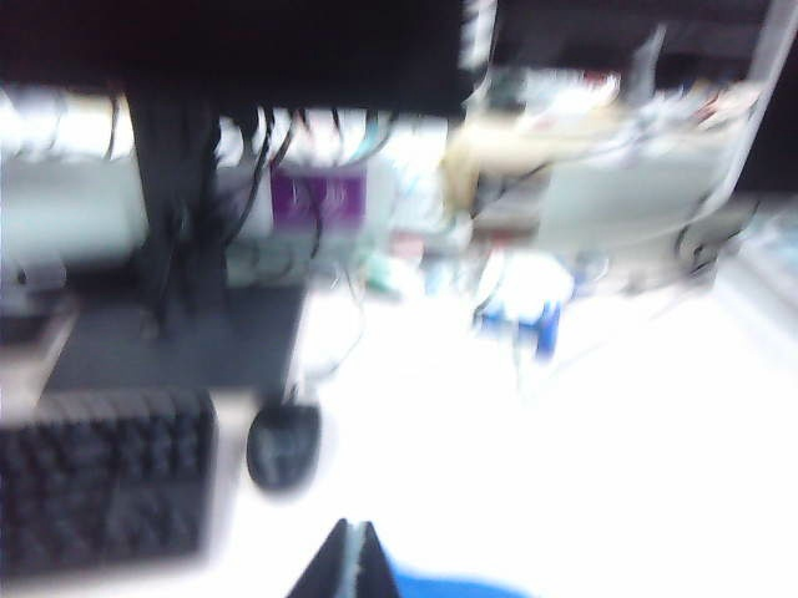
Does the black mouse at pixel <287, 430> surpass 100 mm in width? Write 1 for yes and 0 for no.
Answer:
0
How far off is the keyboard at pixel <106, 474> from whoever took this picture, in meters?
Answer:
0.421 m
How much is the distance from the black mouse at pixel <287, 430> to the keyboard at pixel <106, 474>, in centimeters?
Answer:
13.5 cm
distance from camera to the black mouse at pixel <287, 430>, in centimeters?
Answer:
47.5 cm
